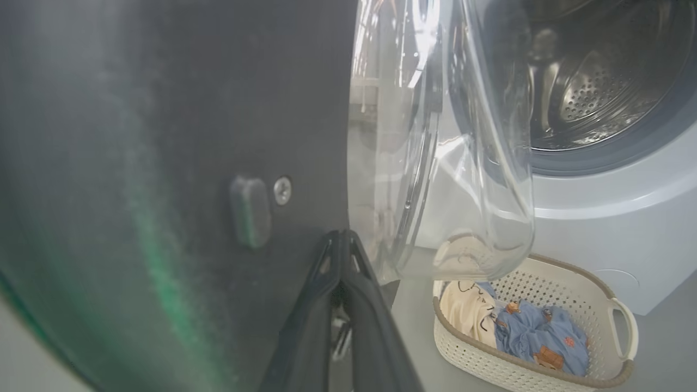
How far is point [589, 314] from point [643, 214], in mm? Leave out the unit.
192

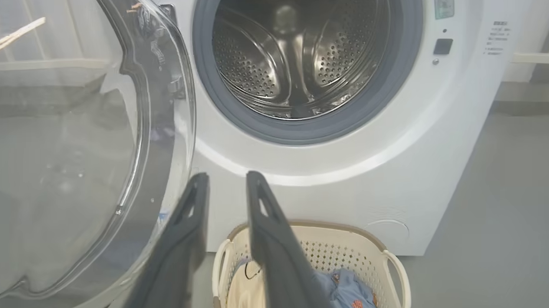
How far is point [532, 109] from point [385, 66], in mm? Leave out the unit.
1249

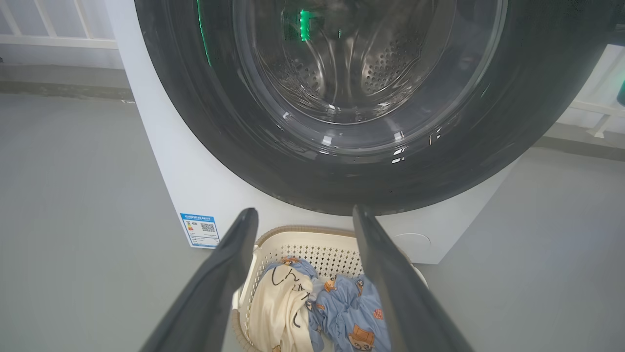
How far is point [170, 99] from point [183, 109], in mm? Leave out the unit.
19

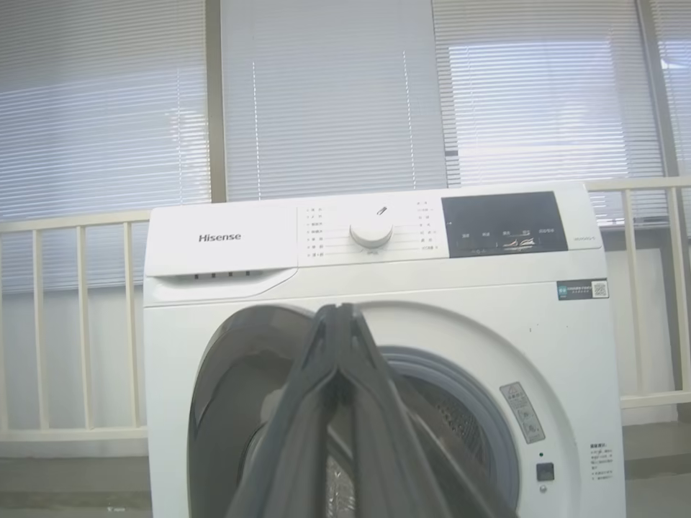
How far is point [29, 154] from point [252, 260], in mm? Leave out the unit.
1272

